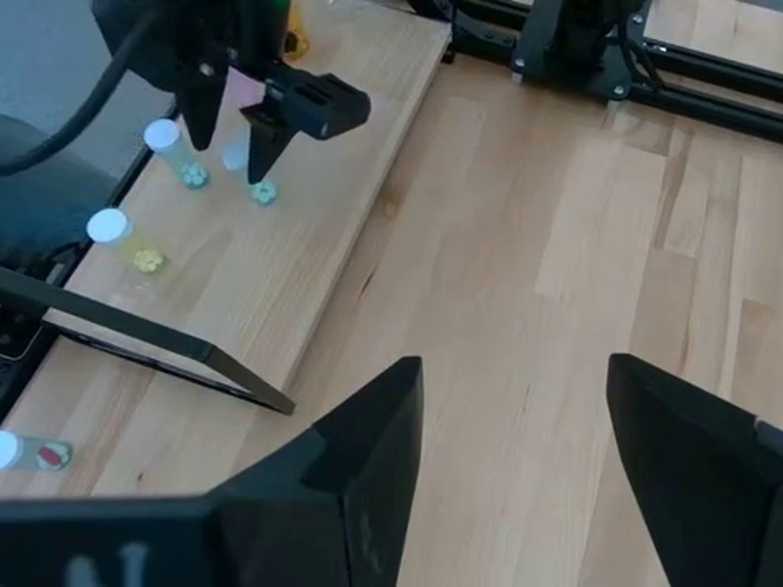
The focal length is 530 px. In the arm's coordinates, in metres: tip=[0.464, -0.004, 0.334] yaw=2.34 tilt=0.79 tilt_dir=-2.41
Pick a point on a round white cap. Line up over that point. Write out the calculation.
Round white cap: pixel (0, 449)
Where the gripper would land: (467, 495)
Offset right in the picture ≈ -0.319 m
Offset up in the picture ≈ 0.020 m
Picture right, in the arm's axes = (cos(yaw), sin(yaw)) = (cos(2.34), sin(2.34)) = (-0.696, 0.718)
Picture up, in the arm's axes = (-sin(yaw), cos(yaw)) = (-0.718, -0.696)
Move = offset right × picture right + offset up × picture up = -0.319 × (-0.696, 0.718) + 0.020 × (-0.718, -0.696) = (0.208, -0.243) m
Target = tip + move = (0.464, -0.004) + (0.208, -0.243) = (0.672, -0.247) m
Distance to move = √(0.208² + (-0.243)²) = 0.320 m
Lined up already (within 0.02 m)? 0.320 ≥ 0.02, so no
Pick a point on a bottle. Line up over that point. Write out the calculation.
Bottle: pixel (163, 136)
Where the gripper would land: (467, 495)
Offset right in the picture ≈ -0.238 m
Offset up in the picture ≈ 0.244 m
Picture right, in the arm's axes = (cos(yaw), sin(yaw)) = (cos(2.34), sin(2.34)) = (-0.696, 0.718)
Picture up, in the arm's axes = (-sin(yaw), cos(yaw)) = (-0.718, -0.696)
Move = offset right × picture right + offset up × picture up = -0.238 × (-0.696, 0.718) + 0.244 × (-0.718, -0.696) = (-0.010, -0.341) m
Target = tip + move = (0.464, -0.004) + (-0.010, -0.341) = (0.454, -0.345) m
Distance to move = √((-0.010)² + (-0.341)²) = 0.341 m
Lined up already (within 0.02 m)? 0.341 ≥ 0.02, so no
